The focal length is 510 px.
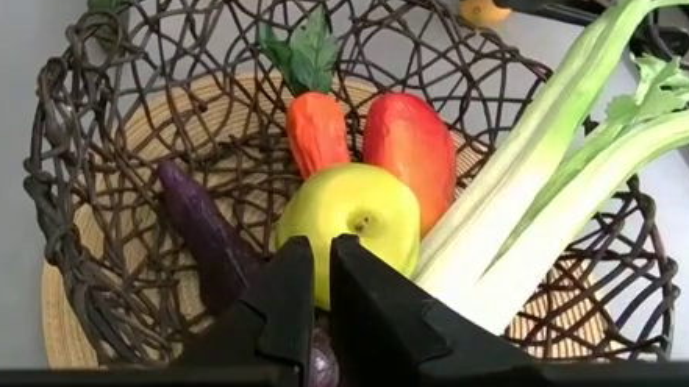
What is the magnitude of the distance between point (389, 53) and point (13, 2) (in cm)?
33.6

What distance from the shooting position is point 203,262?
0.27 meters

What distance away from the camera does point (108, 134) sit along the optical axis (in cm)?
26.6

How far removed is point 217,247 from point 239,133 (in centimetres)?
12.4

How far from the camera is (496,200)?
0.27m

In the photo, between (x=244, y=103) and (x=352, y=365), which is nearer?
(x=352, y=365)

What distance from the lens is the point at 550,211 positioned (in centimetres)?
27.2

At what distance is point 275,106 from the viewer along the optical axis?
1.215ft

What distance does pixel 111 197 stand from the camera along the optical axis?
0.26 m

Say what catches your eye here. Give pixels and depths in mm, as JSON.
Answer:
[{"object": "carrot", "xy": [316, 131], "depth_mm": 327}, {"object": "red pepper", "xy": [413, 149], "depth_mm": 317}, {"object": "purple eggplant", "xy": [200, 227], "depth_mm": 277}, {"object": "yellow-green fruit", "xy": [350, 219], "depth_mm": 244}]

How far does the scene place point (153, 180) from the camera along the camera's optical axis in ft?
0.97

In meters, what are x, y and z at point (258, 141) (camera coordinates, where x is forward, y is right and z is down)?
(0.369, -0.064, -0.039)

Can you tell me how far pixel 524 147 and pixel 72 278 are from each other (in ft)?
0.77

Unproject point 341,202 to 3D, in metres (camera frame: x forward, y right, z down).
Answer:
(0.247, -0.002, 0.004)

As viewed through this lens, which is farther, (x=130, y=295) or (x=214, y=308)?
(x=214, y=308)

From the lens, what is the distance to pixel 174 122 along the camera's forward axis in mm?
318

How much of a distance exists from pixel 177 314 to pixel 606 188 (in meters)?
0.23
